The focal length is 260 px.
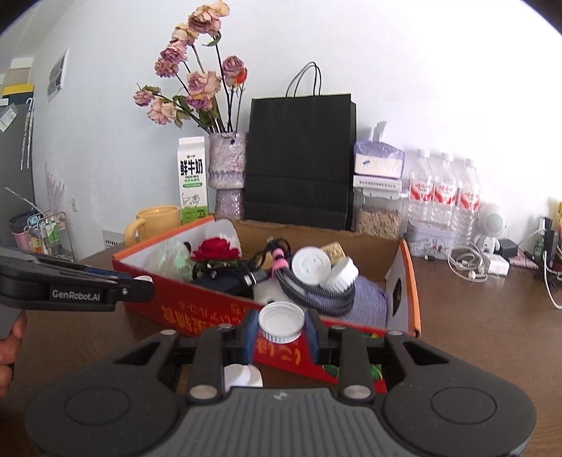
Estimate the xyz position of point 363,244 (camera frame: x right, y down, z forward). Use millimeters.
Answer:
(119, -13, 372)

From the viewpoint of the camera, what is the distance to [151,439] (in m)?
0.036

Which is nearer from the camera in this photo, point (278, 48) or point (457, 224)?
point (457, 224)

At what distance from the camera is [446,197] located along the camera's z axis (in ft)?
1.632

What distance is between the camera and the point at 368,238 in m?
0.366

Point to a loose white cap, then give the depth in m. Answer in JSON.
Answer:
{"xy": [242, 376], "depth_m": 0.188}

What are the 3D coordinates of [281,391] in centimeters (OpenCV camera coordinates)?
(0.0, 3.3, 5.6)

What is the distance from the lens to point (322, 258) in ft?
0.870

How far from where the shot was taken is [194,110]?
63.5 cm

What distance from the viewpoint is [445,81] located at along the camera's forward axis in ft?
1.429

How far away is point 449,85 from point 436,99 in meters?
0.058

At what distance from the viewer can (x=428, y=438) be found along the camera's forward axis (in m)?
0.036

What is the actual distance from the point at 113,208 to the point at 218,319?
114.5 centimetres

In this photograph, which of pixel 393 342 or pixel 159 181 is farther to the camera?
pixel 159 181

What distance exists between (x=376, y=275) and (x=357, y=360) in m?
0.333

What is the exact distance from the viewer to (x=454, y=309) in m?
0.301

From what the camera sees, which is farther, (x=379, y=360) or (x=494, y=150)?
(x=494, y=150)

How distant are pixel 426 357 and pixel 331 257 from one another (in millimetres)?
209
